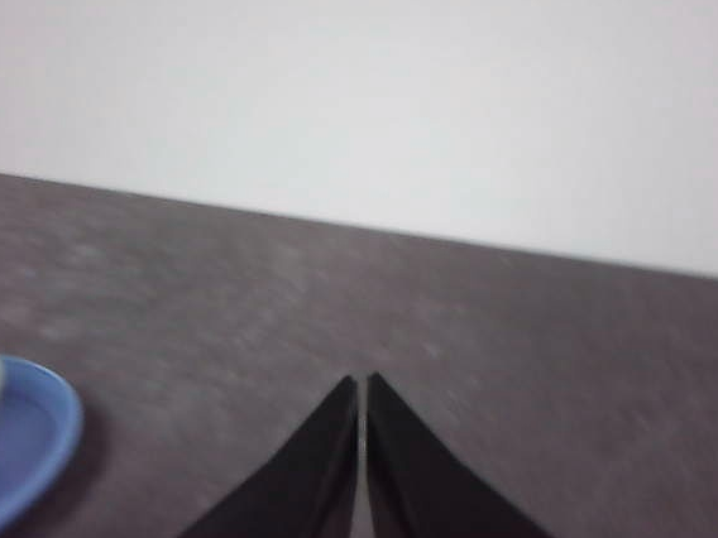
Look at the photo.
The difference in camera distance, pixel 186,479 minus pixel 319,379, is -104 mm.
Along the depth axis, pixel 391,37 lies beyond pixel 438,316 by 105 mm.
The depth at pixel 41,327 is 500 mm.
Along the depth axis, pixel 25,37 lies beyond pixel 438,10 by 120 mm.
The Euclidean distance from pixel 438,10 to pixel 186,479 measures 554 mm.
